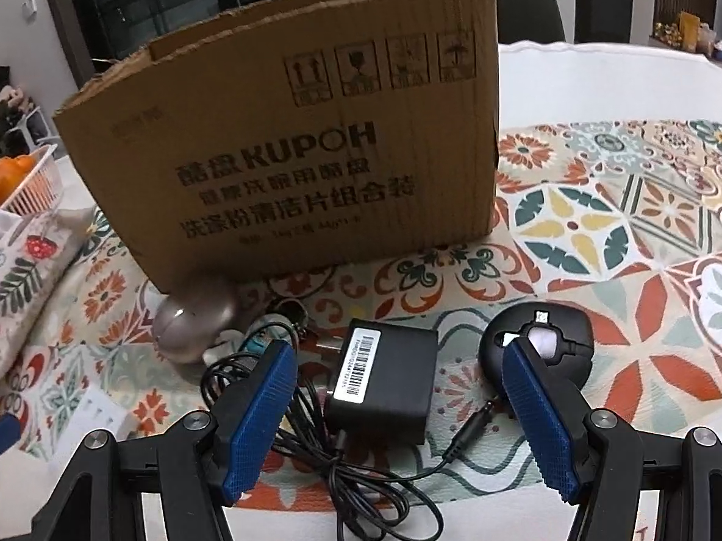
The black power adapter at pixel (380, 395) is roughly 41 millimeters across.
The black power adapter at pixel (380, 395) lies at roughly 140 millimeters from the camera.
